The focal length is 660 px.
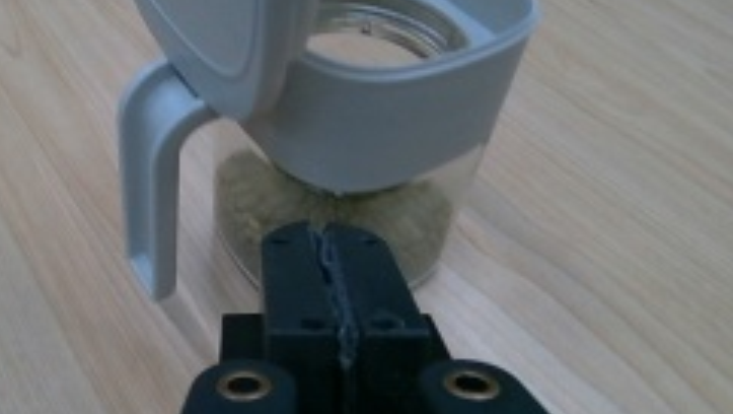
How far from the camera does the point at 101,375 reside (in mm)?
193

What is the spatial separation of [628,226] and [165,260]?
187 millimetres

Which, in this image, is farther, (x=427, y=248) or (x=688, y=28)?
(x=688, y=28)

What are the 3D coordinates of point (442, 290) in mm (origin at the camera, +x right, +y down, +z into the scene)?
(26, 30, 241)

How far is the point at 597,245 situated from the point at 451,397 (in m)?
0.215

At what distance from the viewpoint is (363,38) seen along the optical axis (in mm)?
195

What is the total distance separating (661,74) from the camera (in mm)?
360

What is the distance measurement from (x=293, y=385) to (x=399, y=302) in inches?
0.79

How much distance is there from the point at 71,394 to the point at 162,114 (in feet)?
0.308

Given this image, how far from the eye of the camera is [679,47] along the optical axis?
38.1cm

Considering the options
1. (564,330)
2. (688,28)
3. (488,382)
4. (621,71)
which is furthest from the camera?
(688,28)

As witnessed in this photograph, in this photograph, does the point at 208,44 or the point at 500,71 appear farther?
the point at 500,71

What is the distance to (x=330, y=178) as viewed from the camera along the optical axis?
0.556 ft

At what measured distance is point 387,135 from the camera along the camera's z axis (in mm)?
160

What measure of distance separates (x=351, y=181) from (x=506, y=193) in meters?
0.126

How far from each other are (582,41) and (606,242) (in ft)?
0.465

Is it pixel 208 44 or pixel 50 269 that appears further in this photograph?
pixel 50 269

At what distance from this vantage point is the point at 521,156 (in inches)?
11.71

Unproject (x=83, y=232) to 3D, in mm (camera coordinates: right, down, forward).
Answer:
(-103, 9, 229)

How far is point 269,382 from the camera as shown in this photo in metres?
0.070

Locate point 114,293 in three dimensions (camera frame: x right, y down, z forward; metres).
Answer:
(-0.085, 0.029, 0.213)

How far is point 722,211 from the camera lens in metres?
0.297

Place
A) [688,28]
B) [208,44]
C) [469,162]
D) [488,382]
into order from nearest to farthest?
[488,382]
[208,44]
[469,162]
[688,28]
